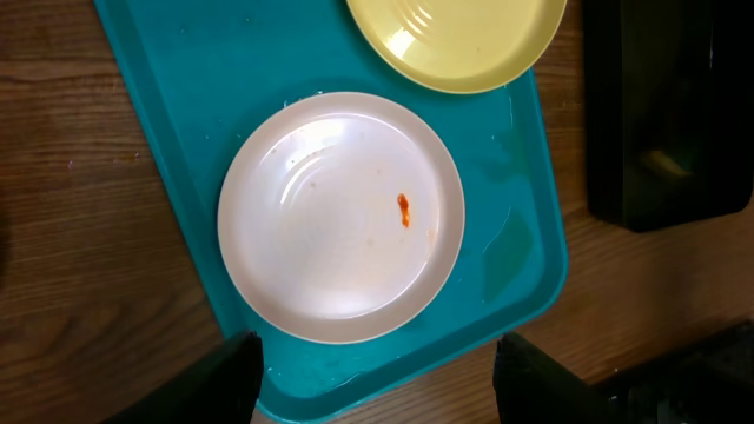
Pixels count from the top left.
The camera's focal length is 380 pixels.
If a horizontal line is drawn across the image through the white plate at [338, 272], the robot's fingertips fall below it.
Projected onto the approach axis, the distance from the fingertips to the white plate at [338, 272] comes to 17.7 centimetres.
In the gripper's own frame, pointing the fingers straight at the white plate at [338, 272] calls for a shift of 3.0 centimetres to the left and 10.0 centimetres down.
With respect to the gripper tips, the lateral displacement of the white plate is 3.0 centimetres to the left.
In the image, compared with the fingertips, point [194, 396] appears lower.
